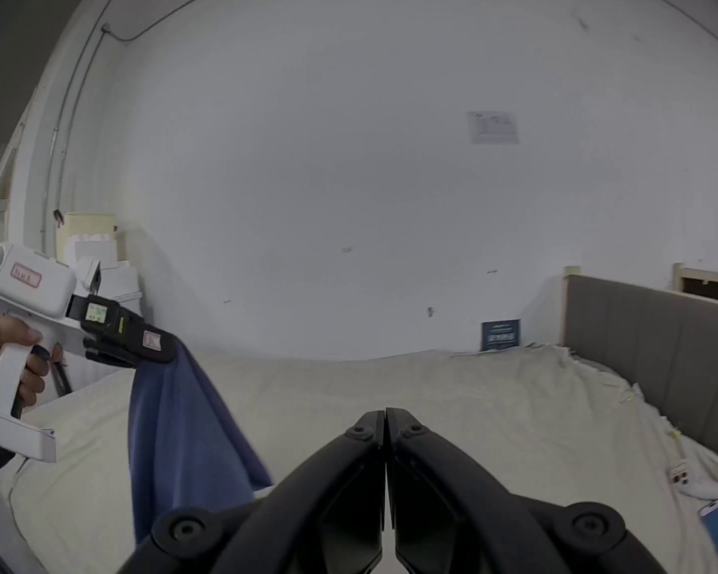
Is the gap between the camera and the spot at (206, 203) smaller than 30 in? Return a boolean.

False

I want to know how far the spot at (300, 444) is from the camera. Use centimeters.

Close to 59.8 cm.

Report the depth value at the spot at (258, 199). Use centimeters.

Somewhere near 125.1 cm.

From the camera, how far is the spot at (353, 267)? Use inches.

Roughly 47.3 in.

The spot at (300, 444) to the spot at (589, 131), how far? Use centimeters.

Close to 169.1 cm.

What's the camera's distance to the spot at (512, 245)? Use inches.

Around 42.0 in.

